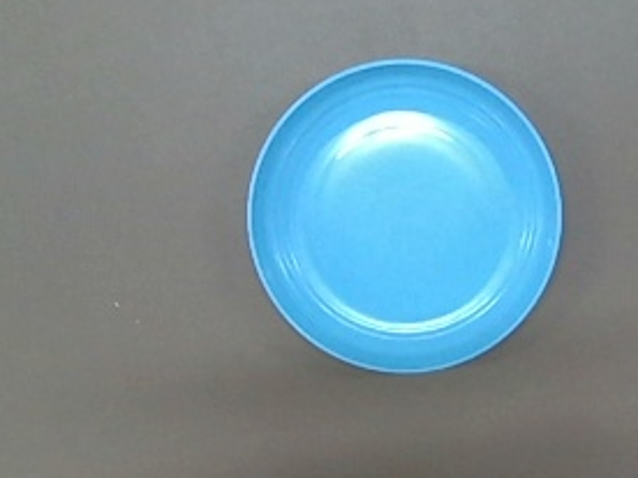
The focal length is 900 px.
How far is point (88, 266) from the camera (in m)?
0.60
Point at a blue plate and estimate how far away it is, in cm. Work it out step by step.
Pixel: (405, 195)
Endpoints: (248, 215), (560, 215)
Size in pixels = 560 - 248 = 312 px
Actual size: about 19.7 cm
Distance = focal length * actual size / size in pixels = 900 * 19.7 / 312 = 56.8 cm
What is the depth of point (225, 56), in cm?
57.1
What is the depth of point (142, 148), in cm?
58.3
